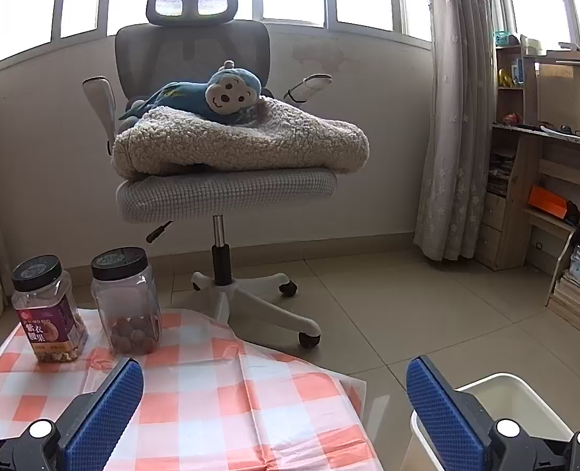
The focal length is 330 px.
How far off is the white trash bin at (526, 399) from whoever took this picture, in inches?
14.2

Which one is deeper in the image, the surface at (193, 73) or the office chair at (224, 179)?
surface at (193, 73)

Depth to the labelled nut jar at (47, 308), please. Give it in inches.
15.6

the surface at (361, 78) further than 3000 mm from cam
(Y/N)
N.

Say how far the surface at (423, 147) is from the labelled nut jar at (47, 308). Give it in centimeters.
165.4

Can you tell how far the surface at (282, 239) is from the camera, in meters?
1.491

